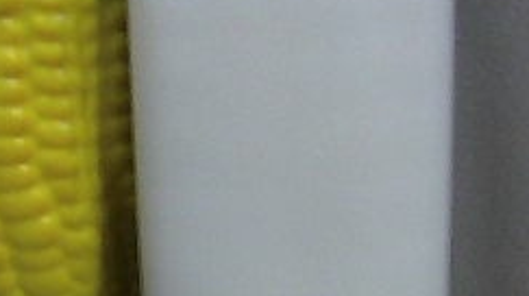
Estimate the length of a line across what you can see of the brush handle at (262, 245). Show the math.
Real size ~ 3.5 cm
Edge pixels: (142, 245), (447, 245)
Size in pixels = 447 - 142 = 305 px
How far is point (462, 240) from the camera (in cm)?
20.6
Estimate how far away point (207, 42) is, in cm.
10.9
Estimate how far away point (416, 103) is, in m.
0.111
